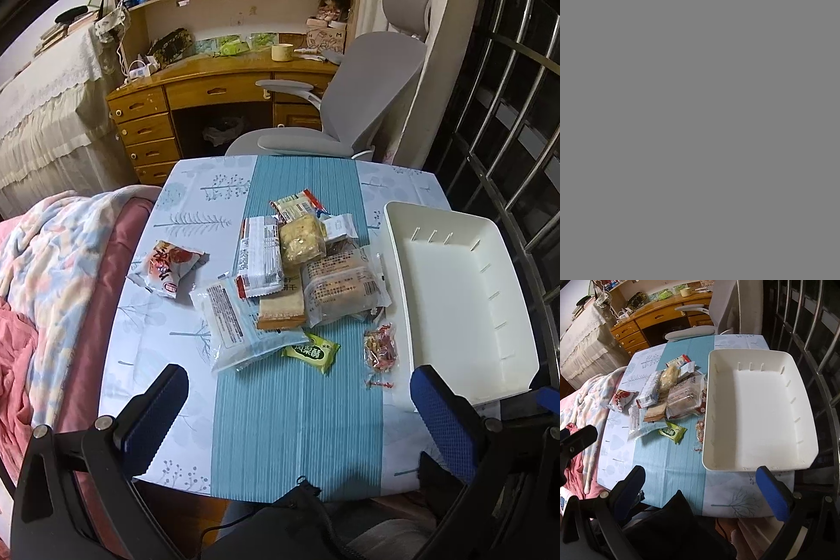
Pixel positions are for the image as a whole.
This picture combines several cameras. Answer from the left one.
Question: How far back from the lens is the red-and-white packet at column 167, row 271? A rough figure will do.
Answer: The camera is 38 cm from the red-and-white packet at column 167, row 271.

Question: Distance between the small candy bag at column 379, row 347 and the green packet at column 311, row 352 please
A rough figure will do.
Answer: Straight line: 9 cm.

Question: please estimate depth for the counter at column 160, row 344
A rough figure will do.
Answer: Maybe 37 cm.

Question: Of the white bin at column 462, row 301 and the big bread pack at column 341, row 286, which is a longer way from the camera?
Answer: It would be the white bin.

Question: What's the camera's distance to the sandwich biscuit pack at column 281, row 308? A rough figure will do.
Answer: Estimated at 35 cm.

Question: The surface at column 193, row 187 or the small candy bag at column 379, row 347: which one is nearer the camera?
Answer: The closer one is the small candy bag at column 379, row 347.

